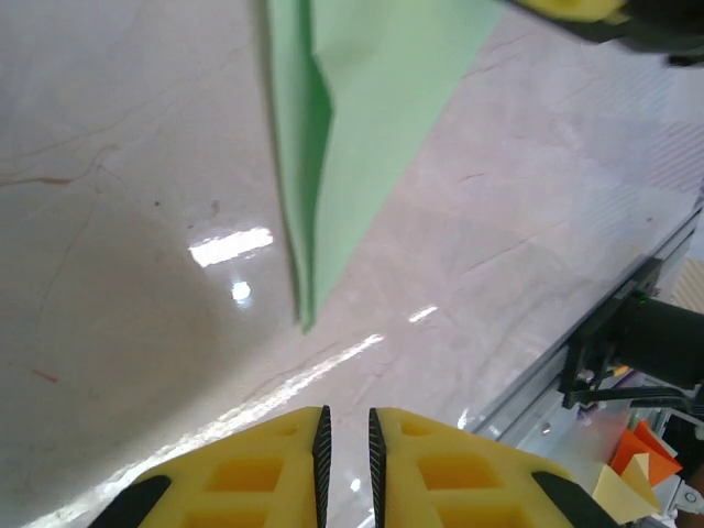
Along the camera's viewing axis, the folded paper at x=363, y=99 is 4 inches out.
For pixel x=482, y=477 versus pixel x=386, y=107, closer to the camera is pixel x=482, y=477.
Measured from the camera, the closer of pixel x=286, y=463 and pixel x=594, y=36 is pixel x=286, y=463.
